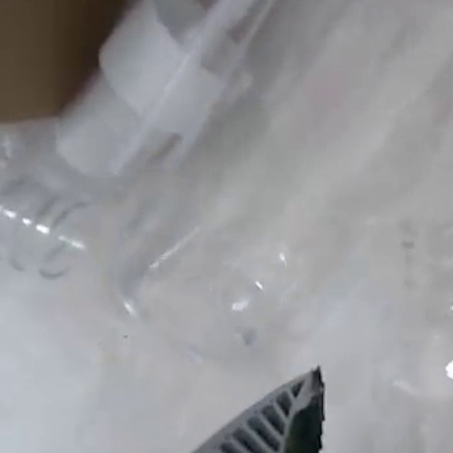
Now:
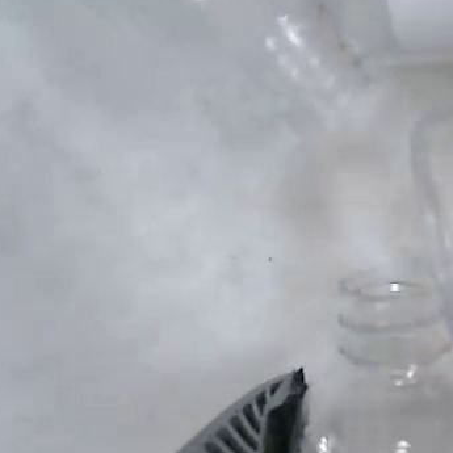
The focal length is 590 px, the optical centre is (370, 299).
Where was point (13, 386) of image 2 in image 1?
out of view
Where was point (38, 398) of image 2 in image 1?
out of view
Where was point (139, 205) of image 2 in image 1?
[35, 342]
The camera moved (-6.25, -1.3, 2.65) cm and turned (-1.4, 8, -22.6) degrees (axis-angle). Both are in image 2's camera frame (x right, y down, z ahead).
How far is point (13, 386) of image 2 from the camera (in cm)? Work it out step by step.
Same point in image 1: out of view, so can't triangulate
Depth by eye: about 13.9 cm
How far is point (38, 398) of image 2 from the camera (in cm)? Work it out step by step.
Same point in image 1: out of view, so can't triangulate
Depth by eye: about 13.9 cm
